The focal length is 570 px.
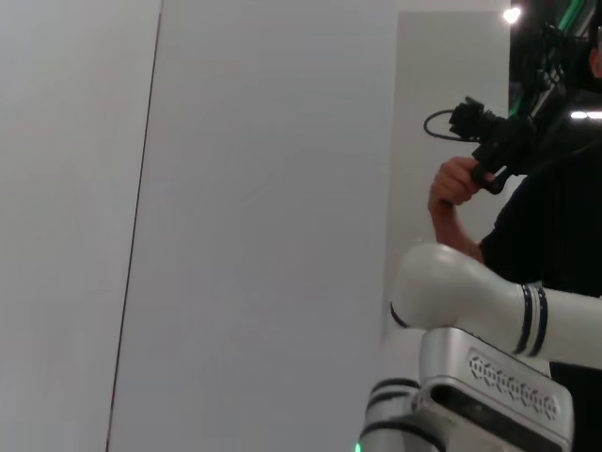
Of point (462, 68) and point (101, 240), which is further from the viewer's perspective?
point (462, 68)

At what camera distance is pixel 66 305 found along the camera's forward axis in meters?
0.70

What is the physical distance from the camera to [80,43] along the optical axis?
70.2 centimetres

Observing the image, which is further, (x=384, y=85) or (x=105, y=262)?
(x=384, y=85)

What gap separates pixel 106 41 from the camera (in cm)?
76.2

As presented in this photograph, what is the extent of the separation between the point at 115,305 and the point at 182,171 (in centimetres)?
22.1

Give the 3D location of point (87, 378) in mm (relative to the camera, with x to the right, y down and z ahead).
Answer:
(-272, 197, 762)

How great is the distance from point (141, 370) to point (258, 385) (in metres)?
0.17

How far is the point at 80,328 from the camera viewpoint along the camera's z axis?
2.417ft

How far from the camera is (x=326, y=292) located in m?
0.84

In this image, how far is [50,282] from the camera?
66.7 centimetres

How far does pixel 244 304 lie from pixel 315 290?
107 mm

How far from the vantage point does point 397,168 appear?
1723mm

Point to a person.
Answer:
(546, 188)

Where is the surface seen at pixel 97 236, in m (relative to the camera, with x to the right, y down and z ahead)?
(-0.261, 0.011, 0.763)

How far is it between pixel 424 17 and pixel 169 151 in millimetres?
1213

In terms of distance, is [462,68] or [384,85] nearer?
[384,85]

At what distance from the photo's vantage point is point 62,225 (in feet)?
2.24
